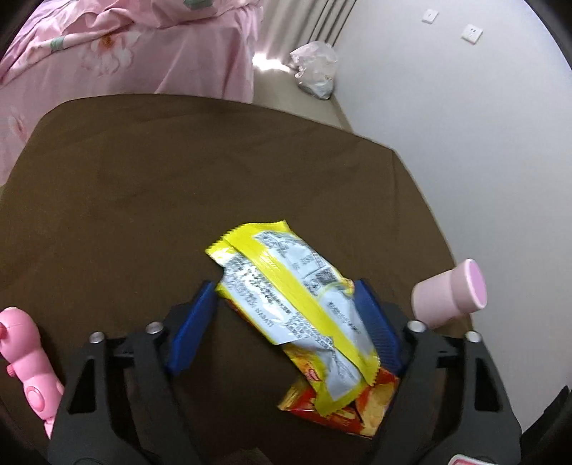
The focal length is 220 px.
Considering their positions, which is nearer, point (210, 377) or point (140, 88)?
point (210, 377)

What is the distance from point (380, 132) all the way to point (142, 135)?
111.0cm

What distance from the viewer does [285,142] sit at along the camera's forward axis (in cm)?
21.9

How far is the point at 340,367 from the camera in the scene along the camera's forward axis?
0.307 feet

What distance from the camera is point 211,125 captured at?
0.190 metres

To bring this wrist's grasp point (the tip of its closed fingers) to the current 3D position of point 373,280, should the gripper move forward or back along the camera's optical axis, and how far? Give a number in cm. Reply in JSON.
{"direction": "forward", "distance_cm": 4.3}

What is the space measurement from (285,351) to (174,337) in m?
0.068

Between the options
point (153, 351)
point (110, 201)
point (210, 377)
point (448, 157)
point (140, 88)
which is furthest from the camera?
point (448, 157)

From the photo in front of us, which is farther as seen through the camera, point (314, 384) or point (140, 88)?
point (140, 88)

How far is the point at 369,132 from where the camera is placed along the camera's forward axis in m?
1.059

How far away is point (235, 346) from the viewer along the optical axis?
0.108 m

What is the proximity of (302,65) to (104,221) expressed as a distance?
5.435ft

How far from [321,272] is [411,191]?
26.0 cm

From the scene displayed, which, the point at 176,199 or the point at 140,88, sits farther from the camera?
the point at 140,88

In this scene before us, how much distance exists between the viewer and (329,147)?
251mm

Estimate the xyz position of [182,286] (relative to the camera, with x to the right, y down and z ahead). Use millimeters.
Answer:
(-58, 33, 114)

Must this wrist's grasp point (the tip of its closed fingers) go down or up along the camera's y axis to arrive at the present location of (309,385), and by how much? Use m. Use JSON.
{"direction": "down", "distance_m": 0.057}

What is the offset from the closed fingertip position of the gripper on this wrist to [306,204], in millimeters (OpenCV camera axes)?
(19, -54, 54)

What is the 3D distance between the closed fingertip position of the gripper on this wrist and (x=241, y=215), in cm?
5.8

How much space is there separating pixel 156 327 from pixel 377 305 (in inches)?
3.67

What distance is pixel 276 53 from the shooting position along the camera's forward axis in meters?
1.522

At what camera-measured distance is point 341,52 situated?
1302 millimetres

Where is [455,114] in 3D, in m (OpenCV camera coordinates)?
(0.627, -0.416, 0.536)

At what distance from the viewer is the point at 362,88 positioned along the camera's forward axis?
43.04 inches

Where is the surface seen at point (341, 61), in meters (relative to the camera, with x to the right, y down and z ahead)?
(0.452, -1.296, 1.311)

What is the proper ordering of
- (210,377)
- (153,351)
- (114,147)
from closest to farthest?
(153,351) < (210,377) < (114,147)

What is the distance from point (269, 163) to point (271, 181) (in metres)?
0.021
